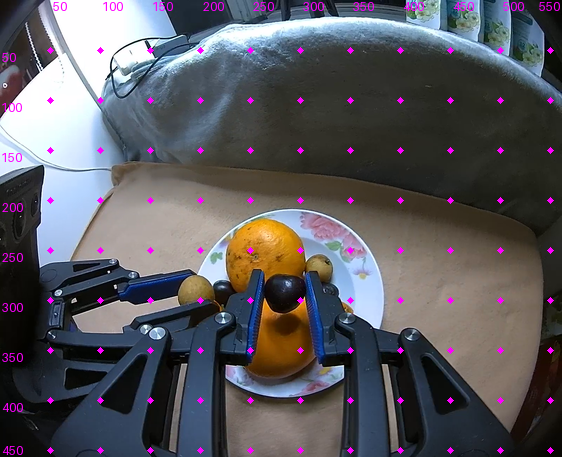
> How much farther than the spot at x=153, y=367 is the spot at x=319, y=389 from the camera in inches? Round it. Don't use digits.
Three inches.
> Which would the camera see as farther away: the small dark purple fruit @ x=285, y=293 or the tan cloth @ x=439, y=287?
The tan cloth.
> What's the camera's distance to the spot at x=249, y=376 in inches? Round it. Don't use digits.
Six inches.
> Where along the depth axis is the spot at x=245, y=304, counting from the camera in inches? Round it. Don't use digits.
Four inches.
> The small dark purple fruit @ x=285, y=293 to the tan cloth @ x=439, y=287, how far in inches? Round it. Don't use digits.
Seven inches.
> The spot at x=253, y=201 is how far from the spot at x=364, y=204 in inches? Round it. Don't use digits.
Six inches.
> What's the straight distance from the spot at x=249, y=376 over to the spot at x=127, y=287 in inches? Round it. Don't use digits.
Five inches.
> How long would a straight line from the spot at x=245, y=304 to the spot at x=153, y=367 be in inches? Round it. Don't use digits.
Two inches.
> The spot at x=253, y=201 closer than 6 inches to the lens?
No.
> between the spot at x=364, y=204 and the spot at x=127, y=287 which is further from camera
The spot at x=364, y=204.
